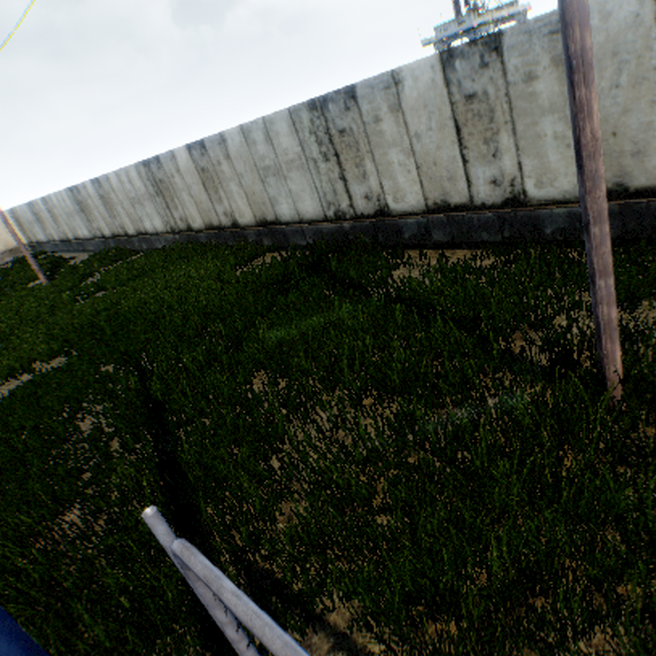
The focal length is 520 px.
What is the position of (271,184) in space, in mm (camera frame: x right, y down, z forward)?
(-1577, -4152, 15637)

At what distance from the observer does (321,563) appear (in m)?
4.39

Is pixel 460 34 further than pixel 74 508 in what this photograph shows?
Yes

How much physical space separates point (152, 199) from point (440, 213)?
15.0 metres

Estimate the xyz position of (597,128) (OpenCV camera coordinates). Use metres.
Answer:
(2.19, -1.61, 4.11)

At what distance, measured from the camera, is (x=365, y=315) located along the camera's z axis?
8652 millimetres

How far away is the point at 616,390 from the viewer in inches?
199

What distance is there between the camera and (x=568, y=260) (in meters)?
8.35

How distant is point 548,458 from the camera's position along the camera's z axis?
4.66 meters

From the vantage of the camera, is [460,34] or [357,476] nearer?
[357,476]

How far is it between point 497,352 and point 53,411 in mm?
8602

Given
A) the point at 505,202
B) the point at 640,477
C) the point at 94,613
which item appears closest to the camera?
the point at 640,477

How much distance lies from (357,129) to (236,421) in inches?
305

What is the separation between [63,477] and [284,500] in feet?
13.5

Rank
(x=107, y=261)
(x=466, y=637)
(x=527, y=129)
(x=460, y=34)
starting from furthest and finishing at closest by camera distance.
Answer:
(x=460, y=34)
(x=107, y=261)
(x=527, y=129)
(x=466, y=637)

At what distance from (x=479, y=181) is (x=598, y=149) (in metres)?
6.28

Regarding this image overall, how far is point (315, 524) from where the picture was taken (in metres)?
4.74

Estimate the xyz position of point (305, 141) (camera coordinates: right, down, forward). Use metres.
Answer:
(-0.51, -4.71, 13.57)

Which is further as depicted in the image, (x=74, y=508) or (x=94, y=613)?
(x=74, y=508)

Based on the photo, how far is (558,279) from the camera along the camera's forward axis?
25.9ft

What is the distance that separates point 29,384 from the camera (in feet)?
39.7

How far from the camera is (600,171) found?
423 centimetres

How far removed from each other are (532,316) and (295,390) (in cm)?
371
